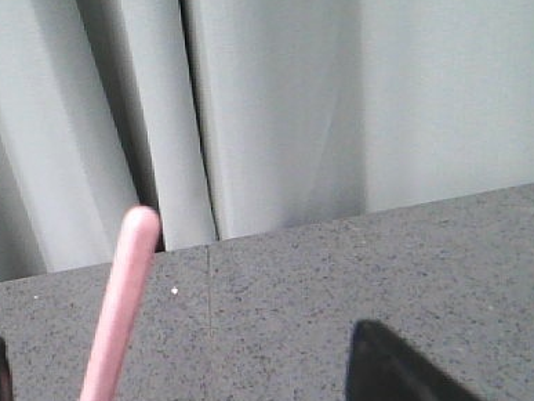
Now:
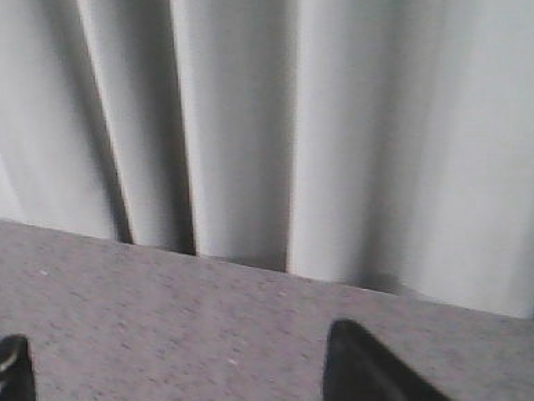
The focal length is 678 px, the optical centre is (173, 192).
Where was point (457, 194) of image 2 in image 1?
[28, 165]
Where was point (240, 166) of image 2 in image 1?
out of view
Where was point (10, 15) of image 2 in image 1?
out of view
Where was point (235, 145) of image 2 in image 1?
out of view
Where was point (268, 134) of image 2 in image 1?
out of view
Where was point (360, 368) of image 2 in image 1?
on the gripper
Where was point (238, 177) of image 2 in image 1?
out of view
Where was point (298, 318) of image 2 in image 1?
out of view
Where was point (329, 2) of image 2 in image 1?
out of view
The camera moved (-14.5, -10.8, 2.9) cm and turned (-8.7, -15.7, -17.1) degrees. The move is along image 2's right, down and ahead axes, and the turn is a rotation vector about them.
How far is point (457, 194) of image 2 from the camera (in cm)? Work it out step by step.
Same point in image 1: (28, 165)
Lens distortion: small
Corrected for the turn = (28, 165) rotated by (8.7, 15.7, 17.1) degrees = (242, 49)
Disparity in x = 242 - 457 = -215 px
Pixels from centre = 242 - 173 = 69 px
Depth = (focal length * move right - pixels from centre * move ahead) / disparity = (678 * (-14.5) - 69 * 2.9) / (-215) = (-9831 - 200.1) / (-215) = -10031.1 / (-215) = 46.7 cm
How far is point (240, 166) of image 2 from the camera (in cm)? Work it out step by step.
Same point in image 1: out of view, so can't triangulate
Depth by eye: about 54.6 cm
